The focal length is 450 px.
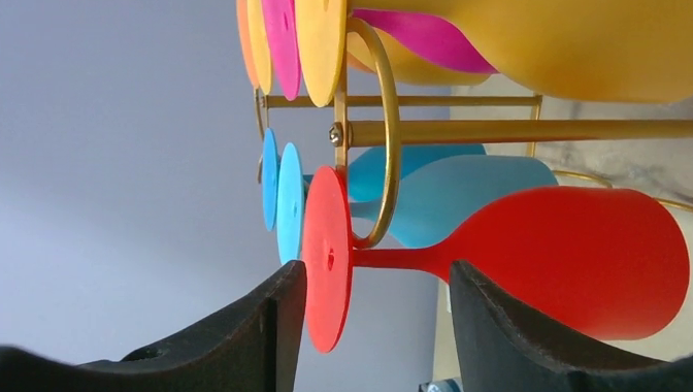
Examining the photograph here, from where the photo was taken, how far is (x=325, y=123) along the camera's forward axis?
72.3 cm

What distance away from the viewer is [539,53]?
17.8 centimetres

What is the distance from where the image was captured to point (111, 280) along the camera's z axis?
684mm

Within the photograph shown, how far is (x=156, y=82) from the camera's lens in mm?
655

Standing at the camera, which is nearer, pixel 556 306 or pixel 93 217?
pixel 556 306

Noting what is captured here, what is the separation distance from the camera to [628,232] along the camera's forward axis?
18.8cm

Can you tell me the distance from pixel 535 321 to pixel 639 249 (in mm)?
135

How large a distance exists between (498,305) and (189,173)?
648 millimetres

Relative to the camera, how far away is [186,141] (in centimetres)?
67.7

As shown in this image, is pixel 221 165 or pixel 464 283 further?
pixel 221 165

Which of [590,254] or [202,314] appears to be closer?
[590,254]

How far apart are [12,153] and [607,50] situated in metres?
0.71

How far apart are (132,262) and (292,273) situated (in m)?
0.64

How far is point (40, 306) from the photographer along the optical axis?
26.27 inches

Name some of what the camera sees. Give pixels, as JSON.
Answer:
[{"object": "yellow glass", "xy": [576, 28]}, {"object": "red glass", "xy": [547, 260]}]

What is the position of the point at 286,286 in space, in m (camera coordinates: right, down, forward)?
(-0.015, 0.023, 0.116)

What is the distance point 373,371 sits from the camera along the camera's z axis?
0.83m

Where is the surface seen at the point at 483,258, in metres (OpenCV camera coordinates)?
(0.058, 0.026, 0.184)
